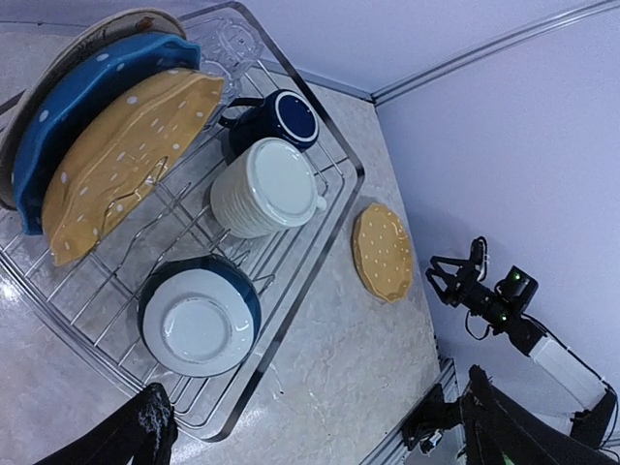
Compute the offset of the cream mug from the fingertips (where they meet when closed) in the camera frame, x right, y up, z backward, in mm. (-45, 89, -239)
